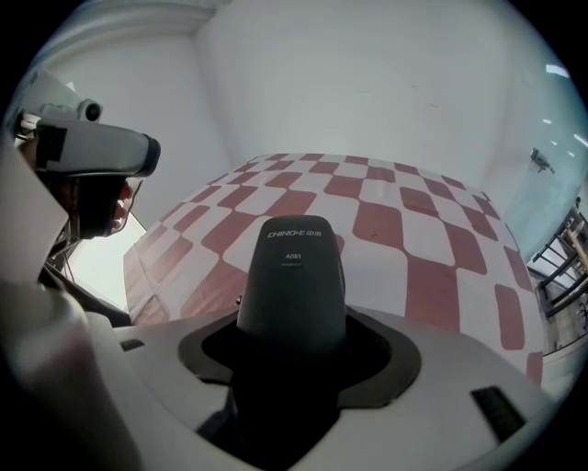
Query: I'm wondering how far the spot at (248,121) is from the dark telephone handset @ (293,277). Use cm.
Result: about 133.0 cm
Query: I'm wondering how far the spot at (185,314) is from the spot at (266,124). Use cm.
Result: about 121.8 cm
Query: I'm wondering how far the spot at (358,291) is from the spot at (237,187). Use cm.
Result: about 33.8 cm
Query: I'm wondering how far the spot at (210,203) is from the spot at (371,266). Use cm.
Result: about 33.0 cm
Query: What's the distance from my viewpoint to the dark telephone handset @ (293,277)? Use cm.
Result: about 8.0 cm
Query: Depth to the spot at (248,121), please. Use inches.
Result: about 36.1 in
